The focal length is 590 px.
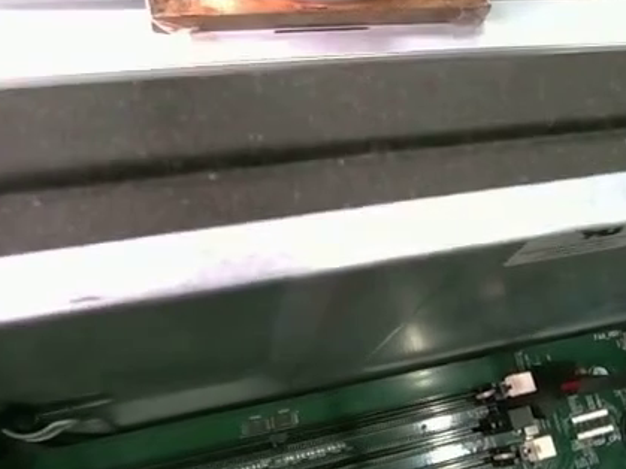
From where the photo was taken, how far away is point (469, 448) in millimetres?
185

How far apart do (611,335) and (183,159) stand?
209mm

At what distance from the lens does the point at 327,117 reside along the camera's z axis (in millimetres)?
51

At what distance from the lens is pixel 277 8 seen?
0.266 metres

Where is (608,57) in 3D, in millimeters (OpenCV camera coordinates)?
(30, -18, 58)

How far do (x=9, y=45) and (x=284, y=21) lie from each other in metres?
0.112

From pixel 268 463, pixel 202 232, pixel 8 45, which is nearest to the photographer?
pixel 202 232

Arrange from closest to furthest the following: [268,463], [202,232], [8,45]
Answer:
1. [202,232]
2. [268,463]
3. [8,45]

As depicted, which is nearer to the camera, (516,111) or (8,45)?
(516,111)

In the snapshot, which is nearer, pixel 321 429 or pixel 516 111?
pixel 516 111

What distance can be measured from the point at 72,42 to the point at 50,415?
0.537 ft

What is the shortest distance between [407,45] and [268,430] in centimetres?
18.8

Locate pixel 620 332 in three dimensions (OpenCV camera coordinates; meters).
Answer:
(0.114, 0.036, 0.208)

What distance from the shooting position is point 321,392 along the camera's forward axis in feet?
0.615

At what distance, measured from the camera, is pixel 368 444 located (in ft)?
0.603

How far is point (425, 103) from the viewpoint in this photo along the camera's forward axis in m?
0.053

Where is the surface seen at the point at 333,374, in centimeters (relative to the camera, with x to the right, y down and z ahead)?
(0.6, 4.2, 17.6)

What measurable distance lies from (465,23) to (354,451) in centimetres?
21.1

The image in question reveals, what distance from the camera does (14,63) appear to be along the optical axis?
24.8cm

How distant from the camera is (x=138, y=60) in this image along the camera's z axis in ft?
0.840

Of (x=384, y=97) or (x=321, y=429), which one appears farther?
(x=321, y=429)

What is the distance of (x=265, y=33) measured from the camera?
271mm

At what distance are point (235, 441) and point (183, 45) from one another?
6.61 inches
